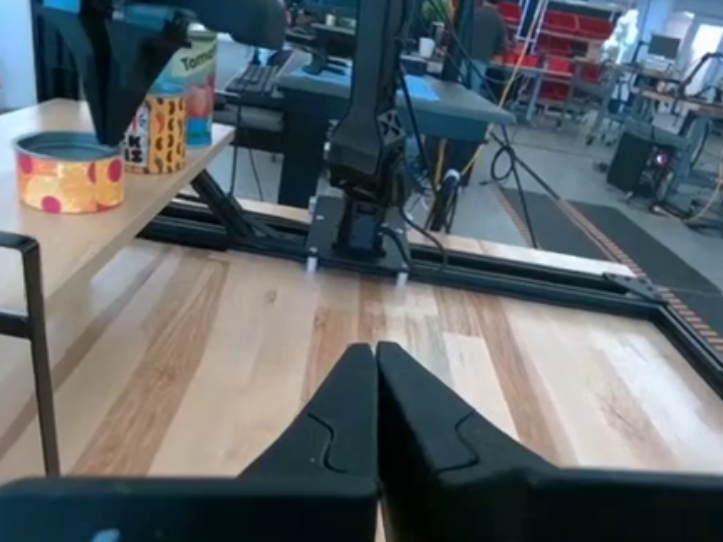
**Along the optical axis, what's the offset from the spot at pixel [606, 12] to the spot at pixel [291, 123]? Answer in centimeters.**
-358.0 cm

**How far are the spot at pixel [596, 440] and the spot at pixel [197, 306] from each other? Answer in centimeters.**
37.4 cm

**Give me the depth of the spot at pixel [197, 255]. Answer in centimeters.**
61.4 cm

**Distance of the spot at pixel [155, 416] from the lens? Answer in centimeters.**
38.1 cm

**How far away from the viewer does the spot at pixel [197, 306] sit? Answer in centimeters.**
52.1 cm

